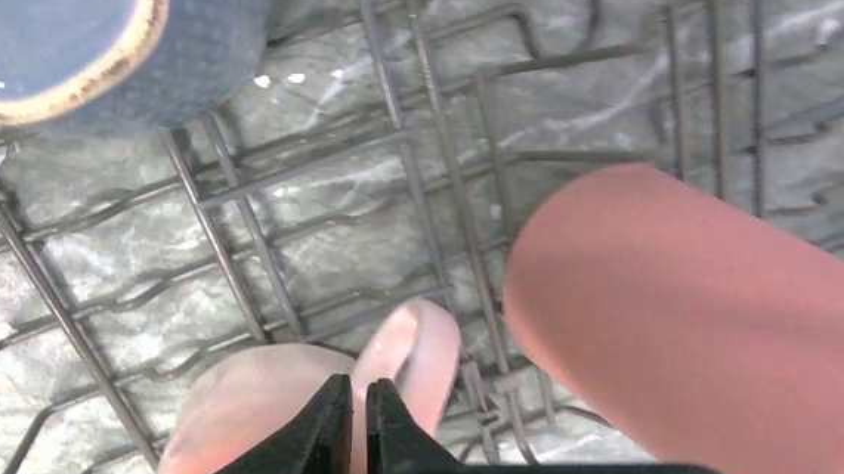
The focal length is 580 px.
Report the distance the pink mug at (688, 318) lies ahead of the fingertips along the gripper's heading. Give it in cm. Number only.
1.0
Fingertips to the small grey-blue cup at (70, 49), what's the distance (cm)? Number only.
9.6
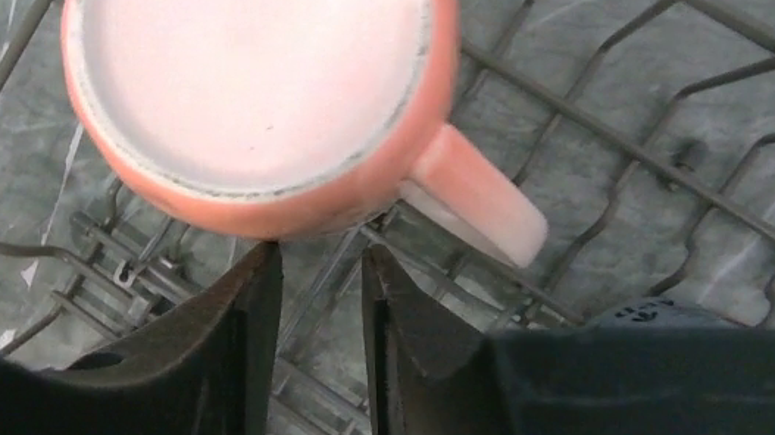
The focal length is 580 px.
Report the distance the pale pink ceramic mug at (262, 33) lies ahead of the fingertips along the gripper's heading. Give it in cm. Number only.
1.2
